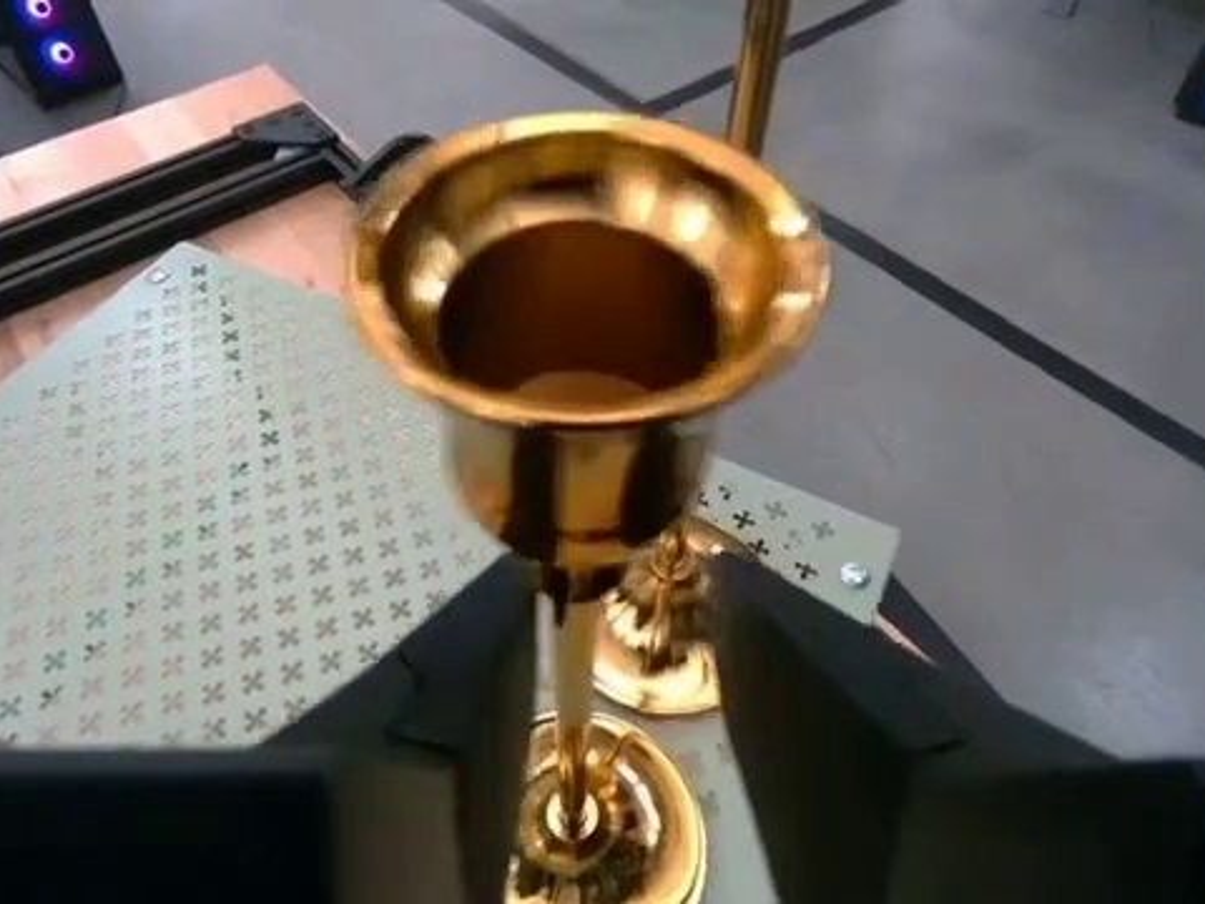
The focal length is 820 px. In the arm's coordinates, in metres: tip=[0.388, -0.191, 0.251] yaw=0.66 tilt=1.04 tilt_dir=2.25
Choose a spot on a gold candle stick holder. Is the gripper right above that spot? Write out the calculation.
Gold candle stick holder: at (573, 377)
Going straight down, the gripper lands at: (618, 821)
Gap right in the image: about -0.008 m
Gap up in the image: about 0.010 m
Image right, in the arm's axes = (cos(yaw), sin(yaw)) = (cos(0.66), sin(0.66)) = (0.790, 0.613)
Image up, in the arm's axes = (-sin(yaw), cos(yaw)) = (-0.613, 0.790)
Move = gap right * image right + gap up * image up = -0.008 * (0.790, 0.613) + 0.010 * (-0.613, 0.790) = (-0.012, 0.003) m
New position = tip + move = (0.388, -0.191) + (-0.012, 0.003) = (0.376, -0.188) m
Distance to move = sqrt((-0.012)^2 + 0.003^2) = 0.012 m
Lined up (within 0.02 m)? 0.012 < 0.02, so yes
